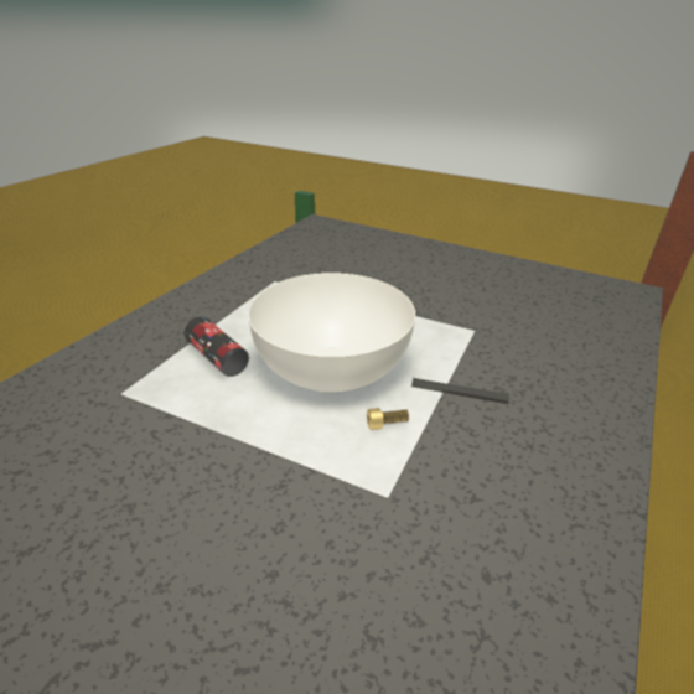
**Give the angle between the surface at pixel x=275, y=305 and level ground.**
77°

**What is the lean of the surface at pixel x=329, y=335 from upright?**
54°

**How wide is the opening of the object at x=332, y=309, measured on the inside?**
25.5 cm

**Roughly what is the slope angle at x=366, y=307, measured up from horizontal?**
66°

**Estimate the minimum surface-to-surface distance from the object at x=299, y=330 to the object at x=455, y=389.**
4.3 cm

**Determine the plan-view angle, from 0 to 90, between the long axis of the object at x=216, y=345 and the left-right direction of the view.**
49°

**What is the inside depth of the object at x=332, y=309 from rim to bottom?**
11.2 cm

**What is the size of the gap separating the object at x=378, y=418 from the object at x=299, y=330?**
3.7 cm

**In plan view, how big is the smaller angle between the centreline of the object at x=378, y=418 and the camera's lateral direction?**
11°

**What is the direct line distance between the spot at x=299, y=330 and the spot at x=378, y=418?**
26.0 cm

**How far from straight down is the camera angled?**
56°

